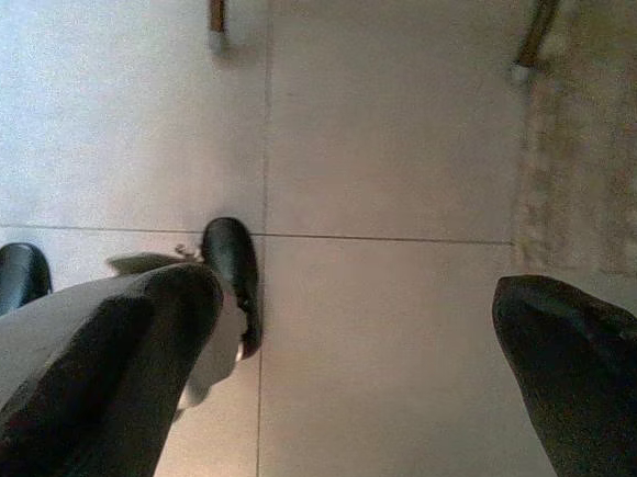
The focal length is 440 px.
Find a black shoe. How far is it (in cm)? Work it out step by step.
Position in the image: (226, 243)
Edge pixels: (215, 219), (262, 335)
Size in the image = √((262 - 215)² + (335 - 219)²) = 125 px
True size ≈ 17.7 cm
Depth = focal length · true size / size in the image = 440 · 17.7 / 125 = 62.3 cm
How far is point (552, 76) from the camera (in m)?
0.62
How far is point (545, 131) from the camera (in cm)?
62.8
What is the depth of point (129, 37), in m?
0.58
